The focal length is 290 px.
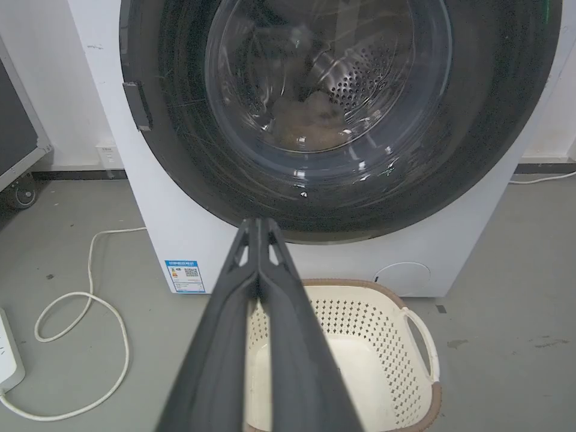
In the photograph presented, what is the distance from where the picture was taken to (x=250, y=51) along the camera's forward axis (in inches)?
15.23

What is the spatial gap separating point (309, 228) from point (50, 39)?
3.285 ft

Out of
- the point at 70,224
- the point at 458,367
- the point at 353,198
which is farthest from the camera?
the point at 70,224

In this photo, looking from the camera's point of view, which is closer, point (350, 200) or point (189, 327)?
point (350, 200)

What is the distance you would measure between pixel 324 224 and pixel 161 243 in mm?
319

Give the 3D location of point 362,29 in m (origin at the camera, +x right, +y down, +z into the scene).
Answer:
(0.094, -0.237, 0.378)

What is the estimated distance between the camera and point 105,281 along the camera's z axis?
694 mm

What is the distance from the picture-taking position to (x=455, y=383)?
1.779 feet

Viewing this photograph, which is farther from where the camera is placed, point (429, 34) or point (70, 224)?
point (70, 224)

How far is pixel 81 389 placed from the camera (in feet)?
1.63

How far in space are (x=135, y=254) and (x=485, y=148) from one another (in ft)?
2.60

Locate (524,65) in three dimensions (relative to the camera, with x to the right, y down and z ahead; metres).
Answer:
(0.257, -0.163, 0.327)

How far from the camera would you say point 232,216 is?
1.500 feet

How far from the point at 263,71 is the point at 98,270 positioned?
66.1 centimetres

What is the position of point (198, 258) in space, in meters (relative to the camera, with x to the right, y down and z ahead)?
(-0.178, 0.086, 0.569)

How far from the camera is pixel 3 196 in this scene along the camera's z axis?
0.90 m

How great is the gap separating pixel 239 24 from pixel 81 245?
2.517ft

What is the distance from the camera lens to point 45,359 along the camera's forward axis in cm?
53.6

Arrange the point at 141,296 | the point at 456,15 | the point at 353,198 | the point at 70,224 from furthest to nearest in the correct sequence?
the point at 70,224 > the point at 141,296 > the point at 353,198 > the point at 456,15

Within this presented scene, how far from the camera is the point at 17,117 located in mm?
872

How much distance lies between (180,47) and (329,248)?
39.7 cm

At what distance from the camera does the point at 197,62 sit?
0.37 metres
